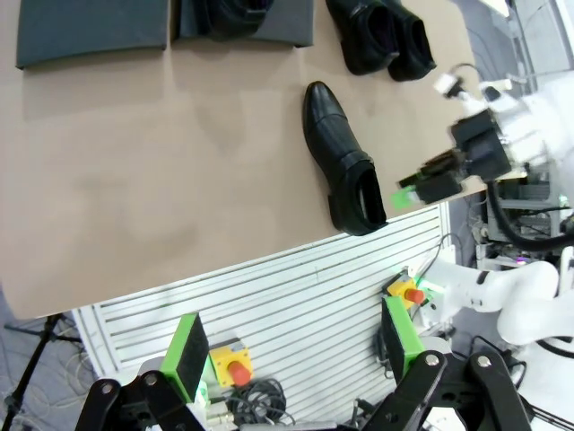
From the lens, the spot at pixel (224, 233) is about 49.5 centimetres away.
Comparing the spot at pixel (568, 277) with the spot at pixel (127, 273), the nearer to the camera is the spot at pixel (127, 273).
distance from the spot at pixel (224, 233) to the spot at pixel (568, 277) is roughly 253.8 centimetres
